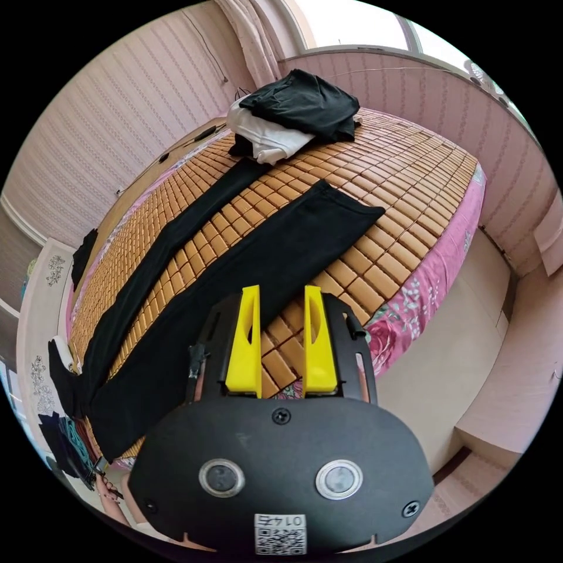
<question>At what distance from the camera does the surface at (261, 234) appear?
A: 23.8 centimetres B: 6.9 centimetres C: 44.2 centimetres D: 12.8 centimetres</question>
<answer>A</answer>
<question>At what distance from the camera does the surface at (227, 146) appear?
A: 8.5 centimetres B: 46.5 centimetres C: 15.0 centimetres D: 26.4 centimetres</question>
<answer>B</answer>
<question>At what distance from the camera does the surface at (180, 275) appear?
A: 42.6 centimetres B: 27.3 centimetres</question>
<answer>B</answer>
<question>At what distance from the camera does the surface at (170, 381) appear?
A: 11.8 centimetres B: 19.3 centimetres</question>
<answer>B</answer>
